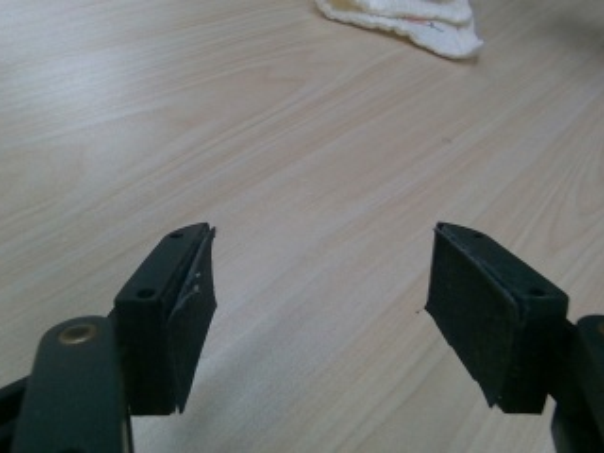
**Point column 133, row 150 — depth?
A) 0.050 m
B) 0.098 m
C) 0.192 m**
C

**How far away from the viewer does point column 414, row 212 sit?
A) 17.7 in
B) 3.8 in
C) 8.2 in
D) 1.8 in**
C

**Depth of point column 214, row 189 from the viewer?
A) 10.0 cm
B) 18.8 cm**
B

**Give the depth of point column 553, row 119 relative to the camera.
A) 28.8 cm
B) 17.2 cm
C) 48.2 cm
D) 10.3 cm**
A

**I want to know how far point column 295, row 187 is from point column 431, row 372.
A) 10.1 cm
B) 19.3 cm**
A

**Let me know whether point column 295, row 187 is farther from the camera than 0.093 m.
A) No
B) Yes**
B

